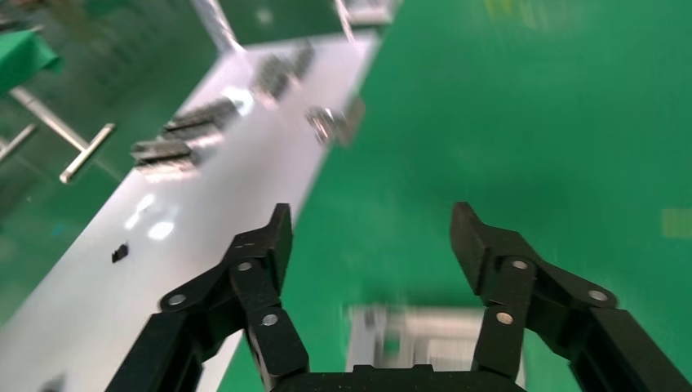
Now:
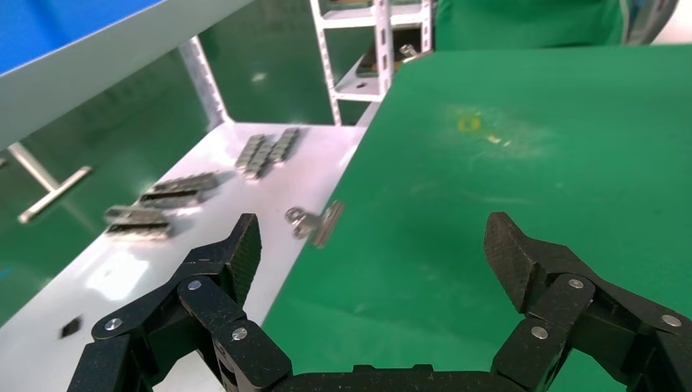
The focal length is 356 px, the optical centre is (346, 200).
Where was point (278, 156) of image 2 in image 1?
[293, 77]
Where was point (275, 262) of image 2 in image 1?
[302, 178]
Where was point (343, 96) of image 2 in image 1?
[353, 14]
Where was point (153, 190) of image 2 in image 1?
[172, 123]
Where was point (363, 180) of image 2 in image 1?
[384, 80]
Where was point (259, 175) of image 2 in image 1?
[275, 99]
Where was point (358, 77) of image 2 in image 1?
out of view
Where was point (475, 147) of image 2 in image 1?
[505, 28]
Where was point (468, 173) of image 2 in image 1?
[499, 57]
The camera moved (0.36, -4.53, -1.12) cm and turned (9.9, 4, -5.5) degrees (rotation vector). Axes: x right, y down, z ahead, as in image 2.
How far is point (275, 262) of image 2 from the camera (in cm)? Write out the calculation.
In image 1: (302, 178)
Lens distortion: small
Corrected for the turn = (302, 178) rotated by (-9.9, -4, 5.5) degrees = (276, 234)
Parallax in y = 234 - 262 = -28 px
Pixels from centre = 234 - 200 = 34 px
Depth = (focal length · move down - pixels from centre · move ahead) / parallax = (356 · (-4.53) - 34 · (-1.12)) / (-28) = (-1612.68 - (-38.08)) / (-28) = -1574.6 / (-28) = 56.2 cm
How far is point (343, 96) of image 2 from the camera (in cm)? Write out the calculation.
In image 1: (353, 14)
Lens distortion: small
Corrected for the turn = (353, 14) rotated by (-9.9, -4, 5.5) degrees = (342, 87)
Parallax in y = 87 - 96 = -9 px, too small to triangulate
Depth ≈ 176.4 cm
